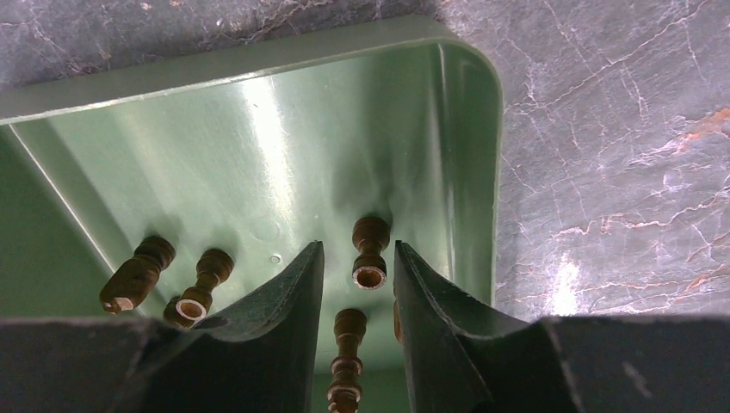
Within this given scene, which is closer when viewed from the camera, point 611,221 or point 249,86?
point 249,86

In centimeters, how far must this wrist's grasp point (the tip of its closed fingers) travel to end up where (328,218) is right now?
2.6

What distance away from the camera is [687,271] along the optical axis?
17.8cm

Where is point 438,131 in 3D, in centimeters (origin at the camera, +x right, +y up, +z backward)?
(2.9, 2.9, -14.3)

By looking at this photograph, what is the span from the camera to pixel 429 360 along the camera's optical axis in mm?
72

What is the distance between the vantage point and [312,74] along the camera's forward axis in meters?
0.13

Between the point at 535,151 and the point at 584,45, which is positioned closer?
the point at 584,45

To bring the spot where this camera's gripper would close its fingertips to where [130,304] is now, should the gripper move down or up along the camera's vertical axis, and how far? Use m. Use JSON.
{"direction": "down", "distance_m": 0.023}

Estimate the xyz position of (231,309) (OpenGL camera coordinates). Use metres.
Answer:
(-0.031, -0.024, -0.085)

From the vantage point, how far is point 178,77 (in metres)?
0.09

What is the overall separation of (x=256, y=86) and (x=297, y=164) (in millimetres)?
34

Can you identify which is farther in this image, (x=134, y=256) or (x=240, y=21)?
(x=134, y=256)

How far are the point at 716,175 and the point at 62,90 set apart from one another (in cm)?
23.7

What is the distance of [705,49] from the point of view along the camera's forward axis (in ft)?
0.41

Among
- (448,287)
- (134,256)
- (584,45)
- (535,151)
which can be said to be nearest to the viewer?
(448,287)

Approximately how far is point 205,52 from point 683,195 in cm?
19.9

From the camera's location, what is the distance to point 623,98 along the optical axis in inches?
5.31

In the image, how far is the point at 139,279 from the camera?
0.16 m

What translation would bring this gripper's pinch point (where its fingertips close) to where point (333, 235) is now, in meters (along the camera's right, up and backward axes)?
(-0.012, 0.005, -0.024)

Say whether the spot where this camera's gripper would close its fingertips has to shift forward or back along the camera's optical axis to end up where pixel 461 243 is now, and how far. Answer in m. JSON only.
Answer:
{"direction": "forward", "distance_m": 0.021}

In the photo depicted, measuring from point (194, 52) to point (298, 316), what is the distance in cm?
10.3

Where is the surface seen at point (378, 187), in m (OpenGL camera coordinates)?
(0.006, 0.009, -0.158)

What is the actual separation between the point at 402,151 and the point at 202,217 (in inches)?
3.79

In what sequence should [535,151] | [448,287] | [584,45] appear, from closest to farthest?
[448,287] → [584,45] → [535,151]

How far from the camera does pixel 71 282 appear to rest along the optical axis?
0.551 feet

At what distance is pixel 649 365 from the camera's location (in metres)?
0.03

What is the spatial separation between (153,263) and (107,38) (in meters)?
0.09
